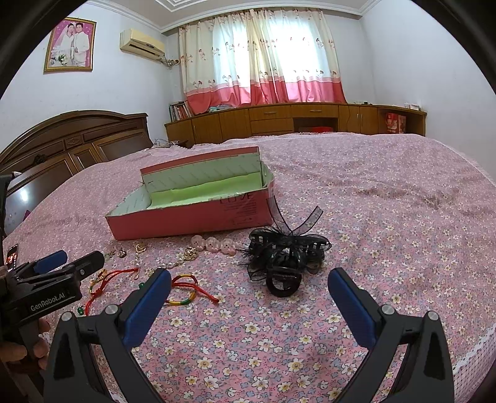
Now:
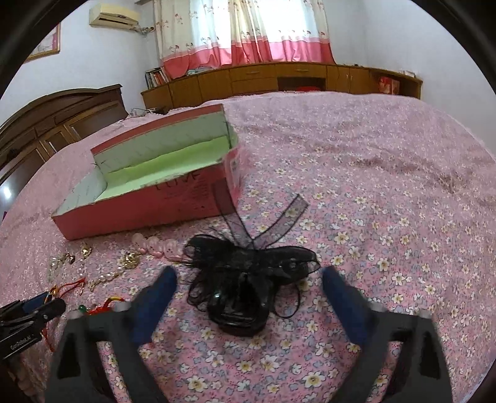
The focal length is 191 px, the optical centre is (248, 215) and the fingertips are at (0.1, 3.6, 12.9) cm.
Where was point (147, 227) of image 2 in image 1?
[200, 232]
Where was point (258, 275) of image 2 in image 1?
[296, 249]
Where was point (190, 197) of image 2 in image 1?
[242, 211]
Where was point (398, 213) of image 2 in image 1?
[385, 223]
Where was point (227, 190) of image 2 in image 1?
[268, 208]
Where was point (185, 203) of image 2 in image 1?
[237, 215]
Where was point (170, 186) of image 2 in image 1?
[230, 201]
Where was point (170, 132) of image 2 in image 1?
[213, 165]
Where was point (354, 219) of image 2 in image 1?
[353, 226]
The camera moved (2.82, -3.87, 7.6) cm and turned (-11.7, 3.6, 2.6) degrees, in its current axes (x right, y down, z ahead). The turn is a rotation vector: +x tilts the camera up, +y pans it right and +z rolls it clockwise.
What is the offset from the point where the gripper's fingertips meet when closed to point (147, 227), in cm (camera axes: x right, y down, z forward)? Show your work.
Same point in image 1: (200, 232)
Lens distortion: too large to triangulate
Depth: about 19.3 cm
Right of the camera: about -11.5 cm
Down from the camera: about 1.4 cm
Offset = (right, down, depth) - fingertips = (-11.5, 1.4, 19.3) - (0.1, 3.6, 12.9) = (-11.6, -2.2, 6.4) cm
Is that point where the fingertips would close? no
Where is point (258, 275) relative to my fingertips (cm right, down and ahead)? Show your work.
Same point in image 1: (296, 249)
Lens distortion: small
Without the rotation = (296, 249) rotated by (11.7, -3.6, -2.6) degrees = (283, 208)
Disparity in y = 208 - 275 = -67 px
Pixels from centre = 208 - 215 = -7 px
Depth = (focal length * move down - pixels from centre * move ahead) / disparity = (191 * (-3.87) - (-7) * 7.6) / (-67) = (-739.17 - (-53.2)) / (-67) = -685.97 / (-67) = 10.2 cm
Right of the camera: about 0.5 cm
Down from the camera: about 3.4 cm
Offset = (right, down, depth) - fingertips = (0.5, 3.4, 10.2) - (0.1, 3.6, 12.9) = (0.4, -0.2, -2.7) cm
Is that point where the fingertips would close? maybe
